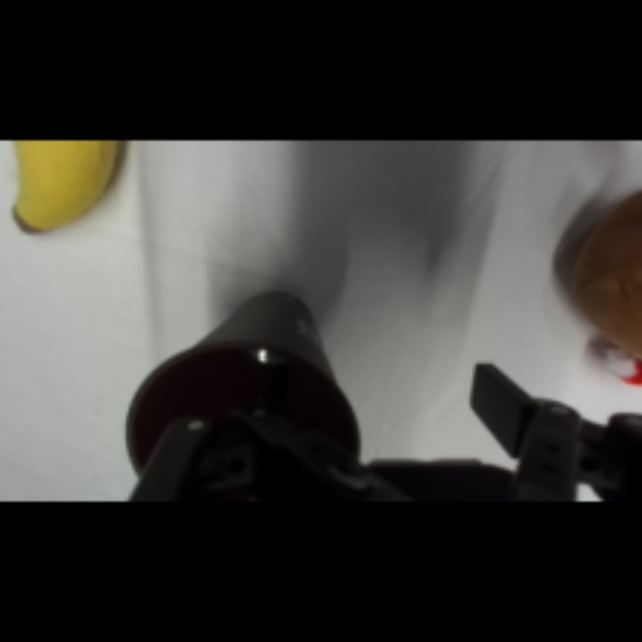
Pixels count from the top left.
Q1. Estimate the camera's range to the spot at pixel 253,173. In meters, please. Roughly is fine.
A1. 0.22

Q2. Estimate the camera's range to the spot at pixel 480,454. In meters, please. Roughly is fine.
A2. 0.30

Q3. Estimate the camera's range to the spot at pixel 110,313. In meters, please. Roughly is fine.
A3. 0.26

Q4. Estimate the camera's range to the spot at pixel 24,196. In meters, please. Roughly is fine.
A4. 0.21

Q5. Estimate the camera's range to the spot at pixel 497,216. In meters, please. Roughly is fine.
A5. 0.23

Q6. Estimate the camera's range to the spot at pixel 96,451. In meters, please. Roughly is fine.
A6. 0.30

